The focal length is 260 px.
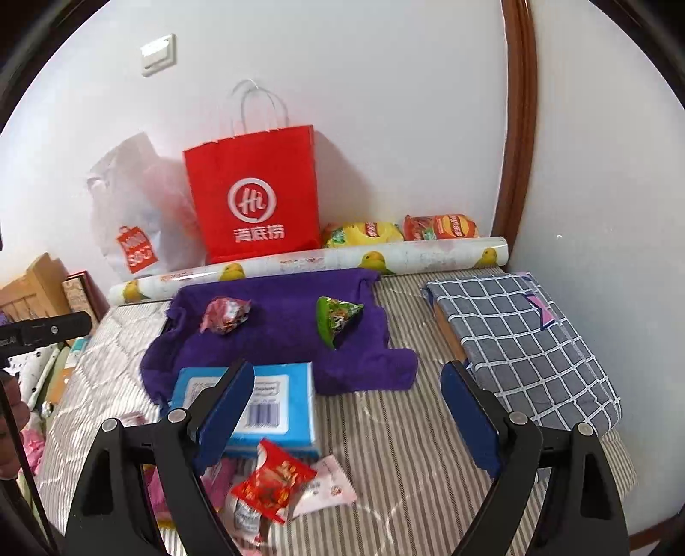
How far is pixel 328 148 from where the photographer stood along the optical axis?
481mm

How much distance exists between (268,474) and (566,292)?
60.8 centimetres

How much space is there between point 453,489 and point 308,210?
0.455 meters

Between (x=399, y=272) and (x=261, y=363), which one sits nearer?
(x=261, y=363)

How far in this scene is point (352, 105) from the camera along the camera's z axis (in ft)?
1.406

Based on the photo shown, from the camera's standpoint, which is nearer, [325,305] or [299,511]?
[299,511]

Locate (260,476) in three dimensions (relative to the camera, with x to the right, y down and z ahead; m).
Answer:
(-0.072, 0.154, 0.171)

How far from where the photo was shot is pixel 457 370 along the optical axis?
0.096 meters

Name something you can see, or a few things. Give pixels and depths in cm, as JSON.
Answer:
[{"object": "folded grey checked cloth", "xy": [522, 347], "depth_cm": 30.5}, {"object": "blue box", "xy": [274, 402], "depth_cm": 22.4}, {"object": "yellow chip bag", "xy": [364, 233], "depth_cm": 52.4}, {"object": "orange chip bag", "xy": [441, 227], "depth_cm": 54.4}, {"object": "red snack packet", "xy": [272, 483], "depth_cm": 16.9}]

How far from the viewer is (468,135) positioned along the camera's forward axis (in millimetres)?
478

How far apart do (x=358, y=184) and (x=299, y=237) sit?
0.185 metres

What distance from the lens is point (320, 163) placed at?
49.8 cm

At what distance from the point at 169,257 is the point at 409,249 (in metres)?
0.458

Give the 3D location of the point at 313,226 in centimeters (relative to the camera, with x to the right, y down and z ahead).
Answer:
(-6.2, -11.6, 46.2)

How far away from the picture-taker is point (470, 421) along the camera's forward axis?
77 mm

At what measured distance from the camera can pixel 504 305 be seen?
0.368 meters

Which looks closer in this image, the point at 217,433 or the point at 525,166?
the point at 217,433

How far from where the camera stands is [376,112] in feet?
1.450
